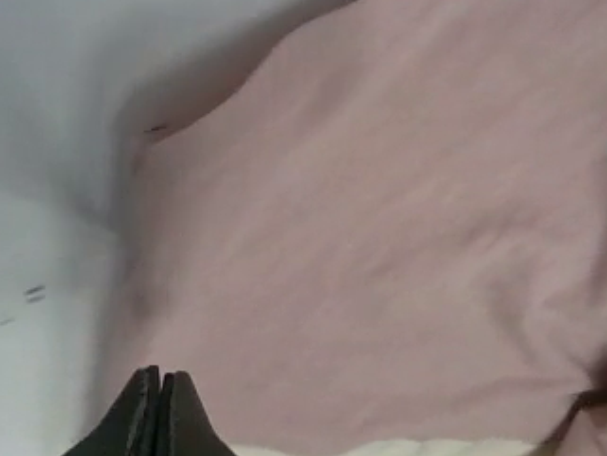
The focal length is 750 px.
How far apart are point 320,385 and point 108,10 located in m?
0.140

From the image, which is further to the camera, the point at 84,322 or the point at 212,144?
the point at 84,322

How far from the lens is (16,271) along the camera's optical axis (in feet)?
0.502

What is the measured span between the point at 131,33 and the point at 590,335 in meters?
0.197

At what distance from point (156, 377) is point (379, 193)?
2.63 inches

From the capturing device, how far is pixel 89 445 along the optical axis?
98mm

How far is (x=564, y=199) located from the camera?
20.4cm

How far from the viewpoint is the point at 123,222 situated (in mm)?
153

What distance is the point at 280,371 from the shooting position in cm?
21.3

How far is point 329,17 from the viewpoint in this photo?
0.443 feet

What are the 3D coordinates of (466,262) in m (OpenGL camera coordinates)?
(0.042, -0.009, -0.206)

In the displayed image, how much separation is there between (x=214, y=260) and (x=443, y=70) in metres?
0.061

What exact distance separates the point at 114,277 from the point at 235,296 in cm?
3.1

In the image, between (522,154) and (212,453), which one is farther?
(522,154)

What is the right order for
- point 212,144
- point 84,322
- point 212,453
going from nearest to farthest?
point 212,453, point 212,144, point 84,322

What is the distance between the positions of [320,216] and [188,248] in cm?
3.1

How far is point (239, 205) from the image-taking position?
15.5 centimetres

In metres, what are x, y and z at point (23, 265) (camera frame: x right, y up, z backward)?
(-0.060, -0.008, -0.153)

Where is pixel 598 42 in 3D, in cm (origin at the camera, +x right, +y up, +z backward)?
(6.0, 3.8, -16.8)

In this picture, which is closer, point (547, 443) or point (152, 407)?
point (152, 407)

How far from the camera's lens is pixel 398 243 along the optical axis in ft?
0.620

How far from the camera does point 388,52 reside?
0.143 metres

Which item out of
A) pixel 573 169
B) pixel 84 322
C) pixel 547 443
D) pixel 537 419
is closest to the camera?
pixel 84 322
